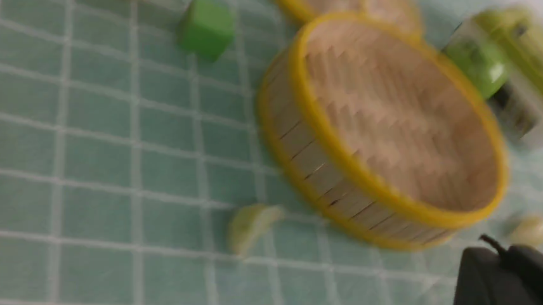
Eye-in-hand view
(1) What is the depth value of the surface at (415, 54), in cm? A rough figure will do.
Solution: About 57 cm from the camera.
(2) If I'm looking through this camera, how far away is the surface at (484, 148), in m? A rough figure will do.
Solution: The depth is 0.54 m.
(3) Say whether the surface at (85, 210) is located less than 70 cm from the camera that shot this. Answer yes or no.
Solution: Yes.
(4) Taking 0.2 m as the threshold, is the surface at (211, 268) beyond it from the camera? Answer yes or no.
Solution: Yes.
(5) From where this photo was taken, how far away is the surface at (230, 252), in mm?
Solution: Depth: 407 mm.
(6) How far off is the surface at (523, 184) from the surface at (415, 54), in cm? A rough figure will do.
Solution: It's about 22 cm.
